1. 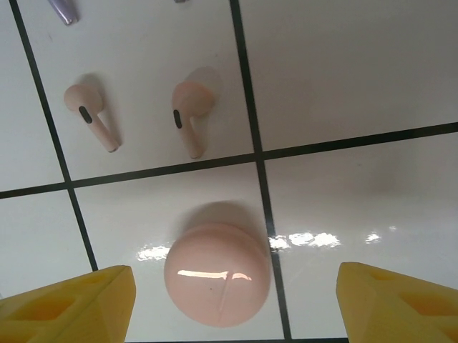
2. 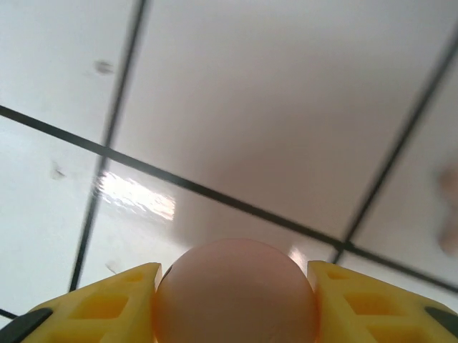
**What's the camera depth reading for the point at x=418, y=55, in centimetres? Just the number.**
8.9

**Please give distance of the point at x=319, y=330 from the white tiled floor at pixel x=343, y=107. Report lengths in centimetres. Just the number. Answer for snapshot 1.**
11.0

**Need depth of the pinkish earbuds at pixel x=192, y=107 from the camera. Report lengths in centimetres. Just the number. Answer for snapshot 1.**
11.9

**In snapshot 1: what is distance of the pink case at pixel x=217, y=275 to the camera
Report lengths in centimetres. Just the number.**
12.4

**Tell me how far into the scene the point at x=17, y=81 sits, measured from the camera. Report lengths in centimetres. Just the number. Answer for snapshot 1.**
13.7

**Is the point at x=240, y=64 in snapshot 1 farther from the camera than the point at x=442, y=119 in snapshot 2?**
Yes.

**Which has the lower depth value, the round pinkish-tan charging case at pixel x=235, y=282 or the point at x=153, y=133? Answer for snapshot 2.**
round pinkish-tan charging case at pixel x=235, y=282

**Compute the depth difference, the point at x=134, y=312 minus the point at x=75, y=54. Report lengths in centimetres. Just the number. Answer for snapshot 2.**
-3.7

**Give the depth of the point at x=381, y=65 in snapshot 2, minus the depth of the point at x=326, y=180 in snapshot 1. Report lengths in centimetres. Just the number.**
-3.3

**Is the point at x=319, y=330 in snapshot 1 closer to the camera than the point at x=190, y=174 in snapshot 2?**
No.

